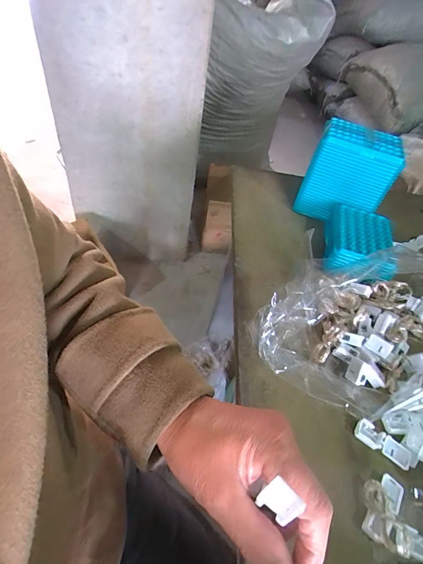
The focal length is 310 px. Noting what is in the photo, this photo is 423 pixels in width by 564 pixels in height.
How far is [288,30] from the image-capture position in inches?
33.12

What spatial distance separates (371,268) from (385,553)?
31.5cm

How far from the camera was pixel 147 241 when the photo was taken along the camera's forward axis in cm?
123.9

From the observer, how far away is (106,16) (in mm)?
701

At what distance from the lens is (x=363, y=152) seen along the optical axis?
46.3cm

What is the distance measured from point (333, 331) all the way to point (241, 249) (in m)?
0.186

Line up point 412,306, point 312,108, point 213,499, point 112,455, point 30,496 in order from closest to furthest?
point 30,496 → point 213,499 → point 112,455 → point 412,306 → point 312,108

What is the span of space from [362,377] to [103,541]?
309 millimetres

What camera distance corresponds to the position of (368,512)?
0.916 ft

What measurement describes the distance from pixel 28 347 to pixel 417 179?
1.560 m

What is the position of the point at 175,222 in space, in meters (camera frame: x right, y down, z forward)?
(-0.139, -0.232, 1.219)

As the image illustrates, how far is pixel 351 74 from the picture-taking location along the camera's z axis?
183.6cm

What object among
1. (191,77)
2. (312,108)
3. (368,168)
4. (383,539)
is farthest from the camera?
(312,108)

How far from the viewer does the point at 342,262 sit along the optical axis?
0.457 m

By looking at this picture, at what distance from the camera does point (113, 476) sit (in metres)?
0.346

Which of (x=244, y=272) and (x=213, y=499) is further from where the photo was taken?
(x=244, y=272)

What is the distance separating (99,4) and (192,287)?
901 millimetres

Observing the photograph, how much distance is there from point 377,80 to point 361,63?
201mm

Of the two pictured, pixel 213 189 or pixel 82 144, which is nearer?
pixel 82 144

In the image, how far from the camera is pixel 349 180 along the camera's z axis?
1.667 feet

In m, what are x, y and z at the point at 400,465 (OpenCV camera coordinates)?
(0.187, 0.181, 0.311)

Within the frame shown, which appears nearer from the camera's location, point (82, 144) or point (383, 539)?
point (383, 539)

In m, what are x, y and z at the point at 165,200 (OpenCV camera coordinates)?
(-0.164, -0.294, 1.133)
